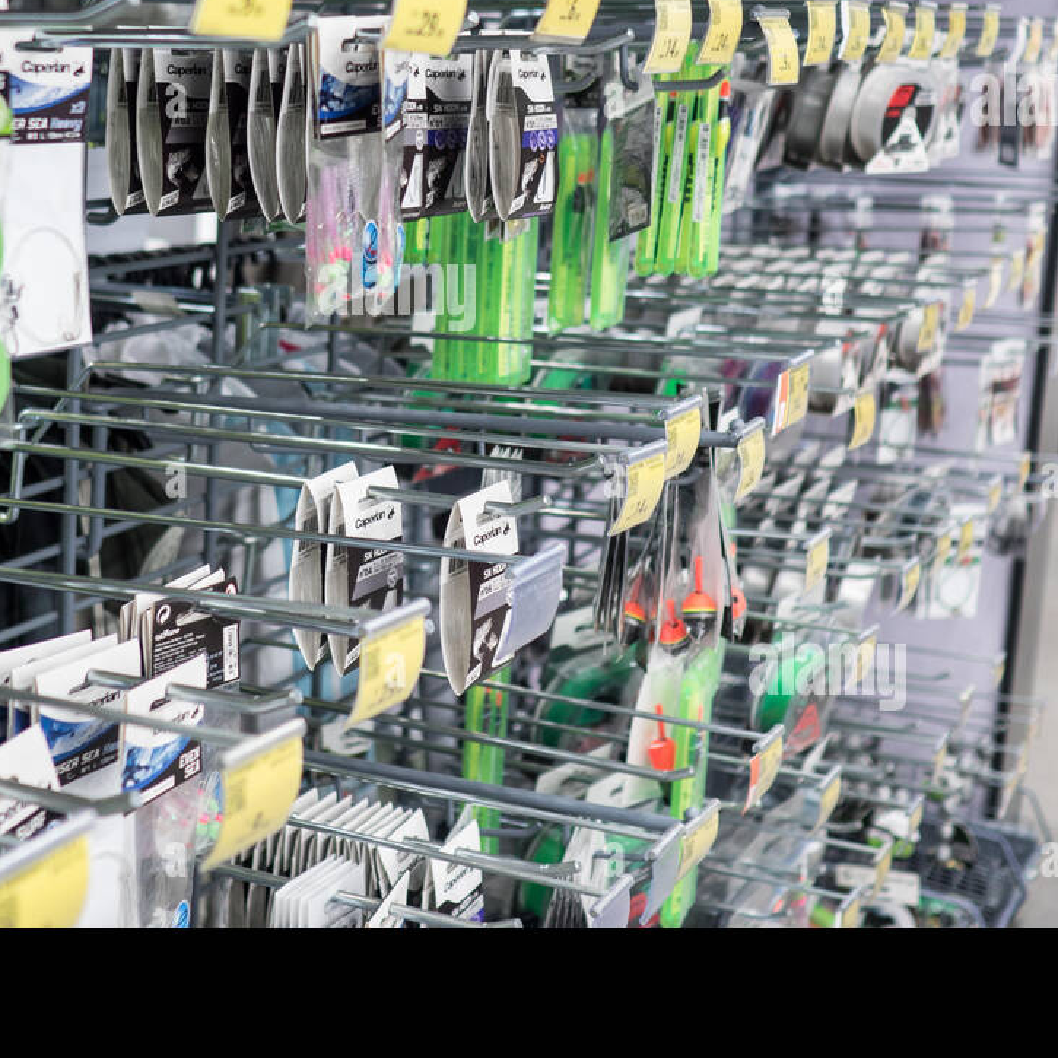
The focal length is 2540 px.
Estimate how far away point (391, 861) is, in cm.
138.3
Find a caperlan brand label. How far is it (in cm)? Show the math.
Location: (364, 564)
Opposite edges: (348, 667), (375, 472)
Apparent span = √((375 − 348)² + (667 − 472)²) = 197 px
Physical span ≈ 10.6 cm
Distance = focal length × physical span ÷ apparent span = 2540 × 10.6 ÷ 197 = 136.7 cm
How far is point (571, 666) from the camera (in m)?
1.992
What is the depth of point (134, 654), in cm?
119.4
